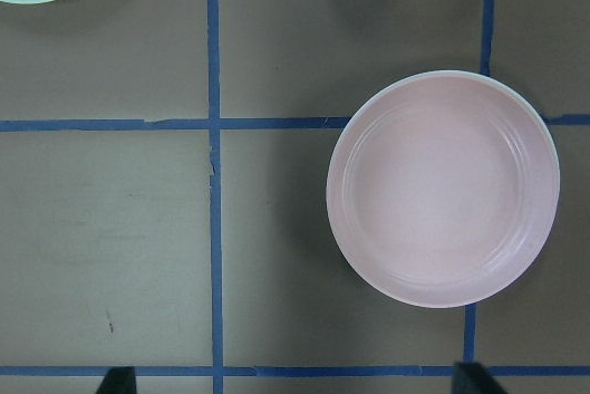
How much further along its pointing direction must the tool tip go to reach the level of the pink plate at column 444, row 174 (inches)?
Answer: about 12.5in
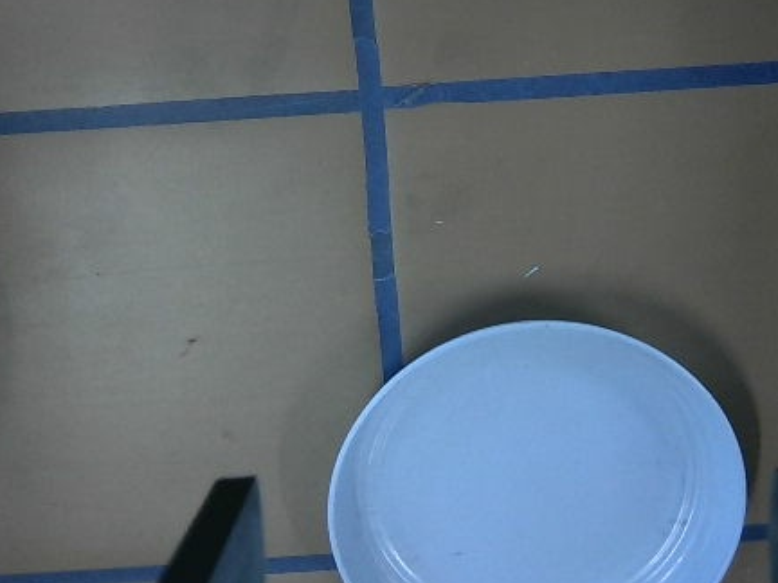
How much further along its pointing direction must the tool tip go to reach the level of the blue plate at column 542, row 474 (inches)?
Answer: about 9.7in
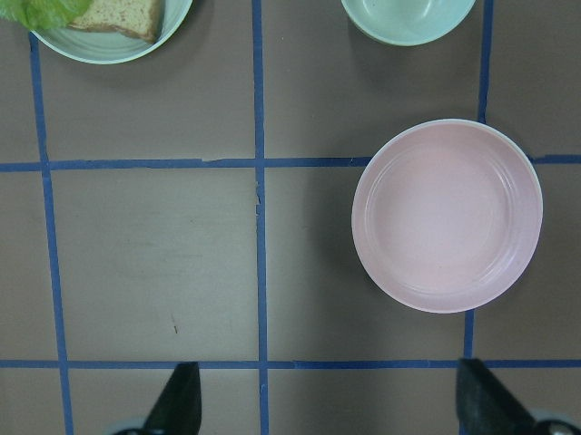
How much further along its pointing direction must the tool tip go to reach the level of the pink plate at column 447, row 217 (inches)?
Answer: about 12.4in
